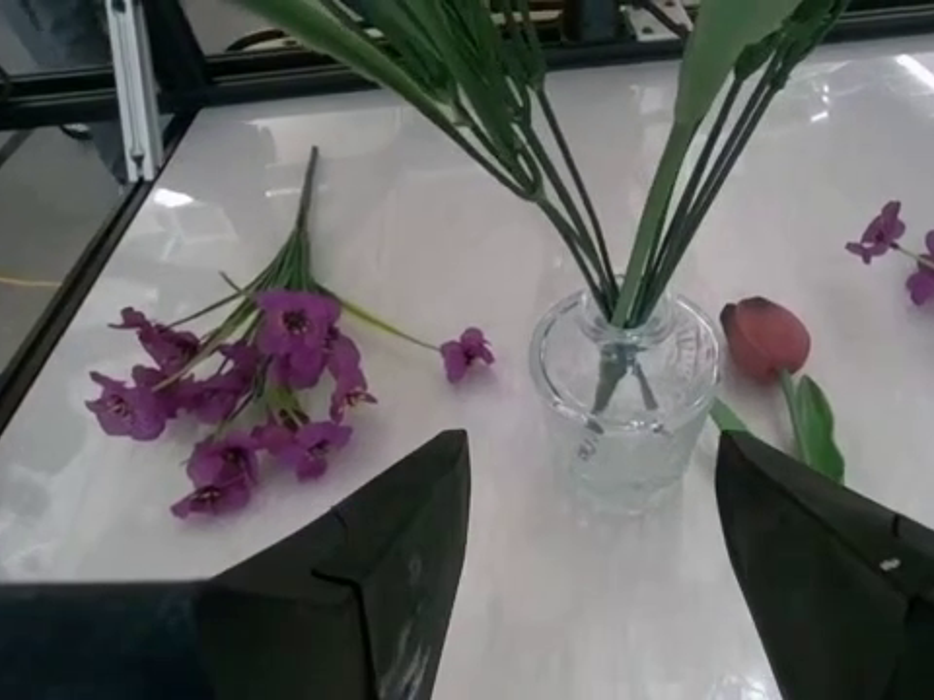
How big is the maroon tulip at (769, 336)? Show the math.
Real size: about 3.5 cm
Endpoints: (730, 348), (803, 327)
Size in the image = sqrt((803 - 730)^2 + (348 - 327)^2) = 76 px
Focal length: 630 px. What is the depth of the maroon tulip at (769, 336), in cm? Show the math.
Distance from the camera = focal length * real size / size in the image = 630 * 3.5 / 76 = 29.0 cm
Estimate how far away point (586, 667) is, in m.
0.23
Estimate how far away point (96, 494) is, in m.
0.29
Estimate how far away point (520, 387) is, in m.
0.32
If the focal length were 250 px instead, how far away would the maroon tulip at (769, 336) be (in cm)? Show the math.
Distance from the camera = focal length * real size / size in the image = 250 * 3.5 / 76 = 11.5 cm
